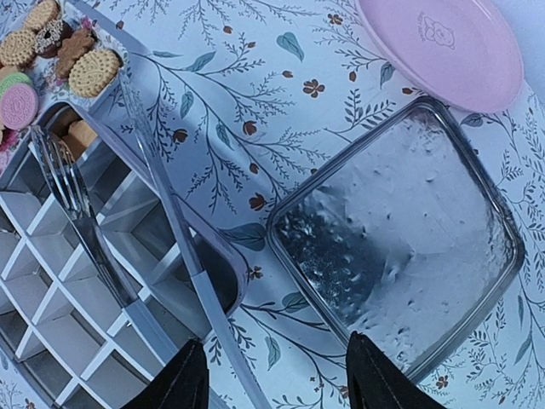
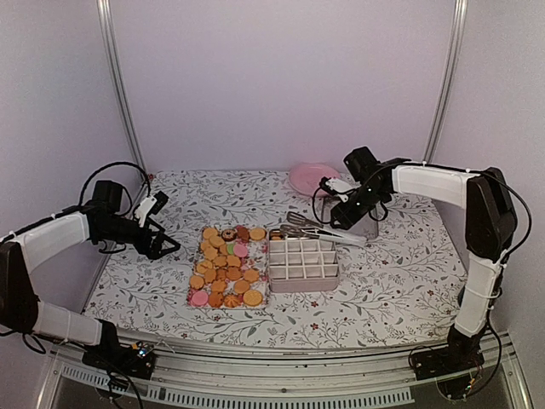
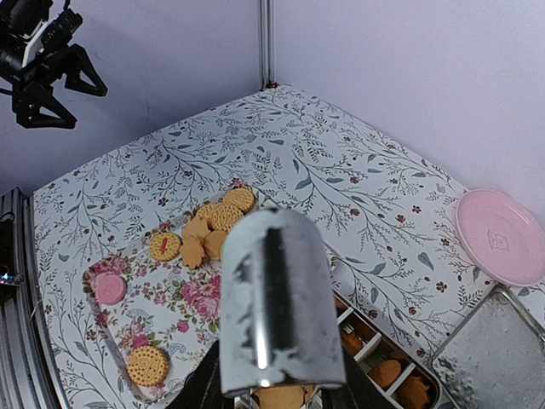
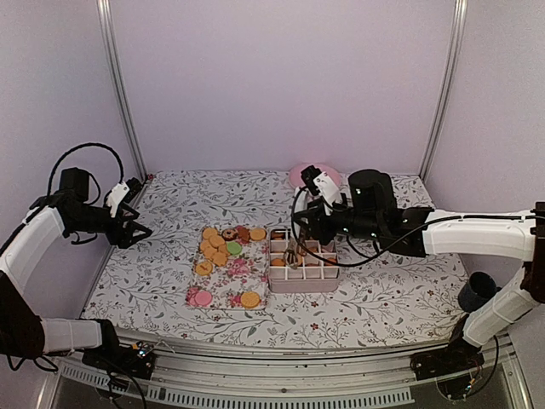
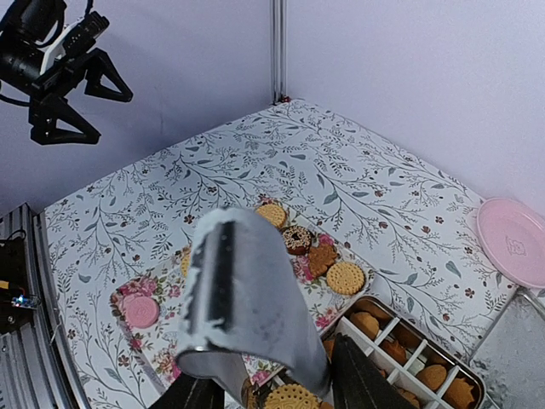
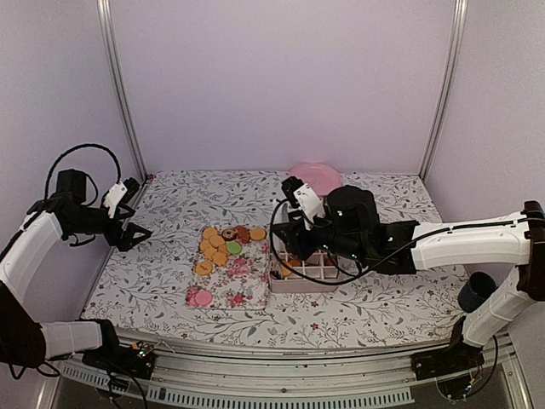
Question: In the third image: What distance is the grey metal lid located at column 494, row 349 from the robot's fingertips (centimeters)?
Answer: ~34.9 centimeters

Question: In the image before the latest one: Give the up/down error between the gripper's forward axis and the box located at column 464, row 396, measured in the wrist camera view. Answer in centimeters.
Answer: down: 17.6 centimeters

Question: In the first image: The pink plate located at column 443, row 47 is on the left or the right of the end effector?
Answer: right

